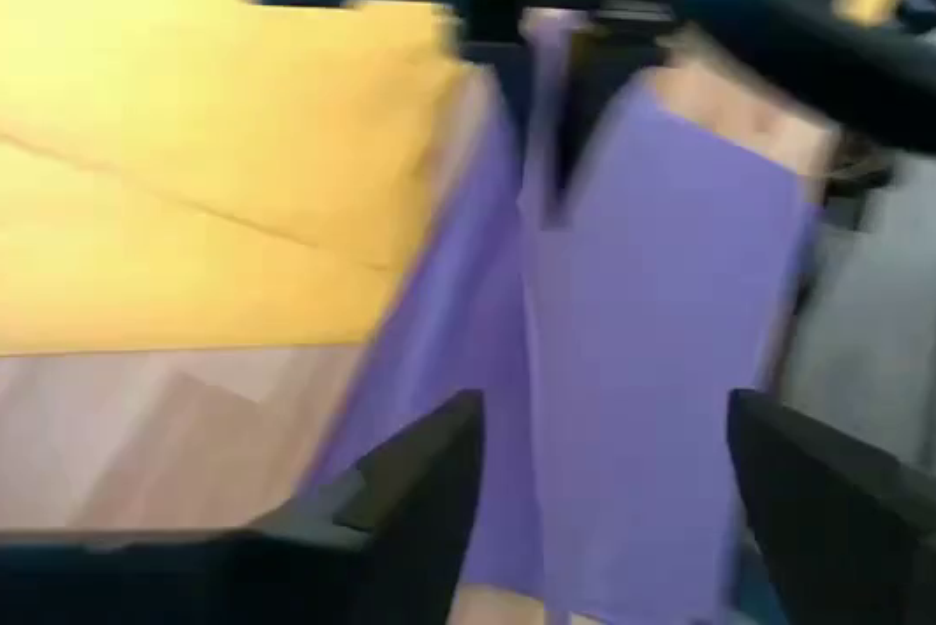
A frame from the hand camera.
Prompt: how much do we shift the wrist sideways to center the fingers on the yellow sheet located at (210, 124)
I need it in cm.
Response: left: 16.8 centimeters

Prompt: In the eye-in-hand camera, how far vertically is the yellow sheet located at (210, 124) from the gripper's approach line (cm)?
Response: up: 4.8 centimeters

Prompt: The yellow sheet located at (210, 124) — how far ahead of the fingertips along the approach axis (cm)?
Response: 18.0 centimeters

